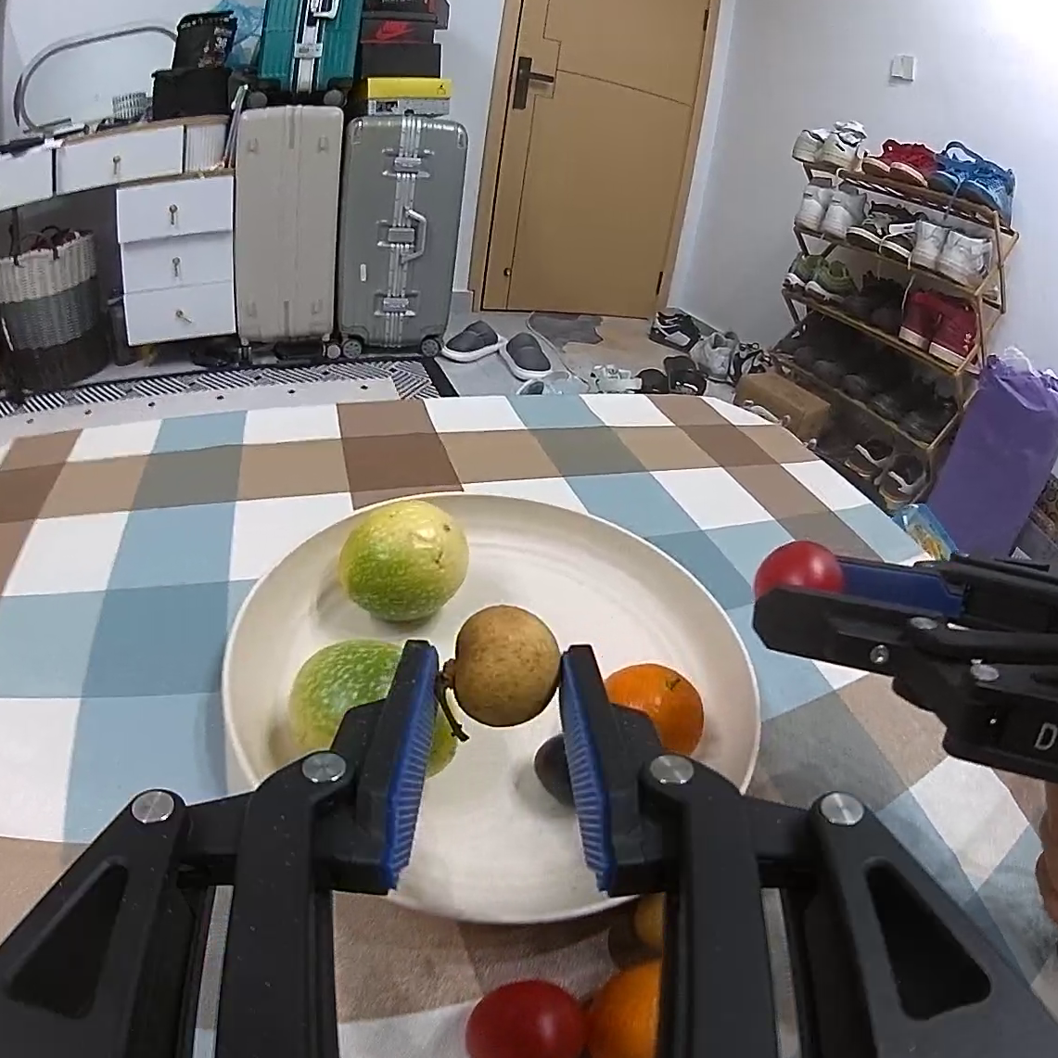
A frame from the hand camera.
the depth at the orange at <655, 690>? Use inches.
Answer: Approximately 8.0 in
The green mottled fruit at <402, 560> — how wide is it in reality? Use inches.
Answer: Approximately 2.0 in
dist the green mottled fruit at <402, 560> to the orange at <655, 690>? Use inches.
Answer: Approximately 4.6 in
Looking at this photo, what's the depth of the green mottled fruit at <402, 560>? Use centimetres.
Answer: Approximately 23.9 cm
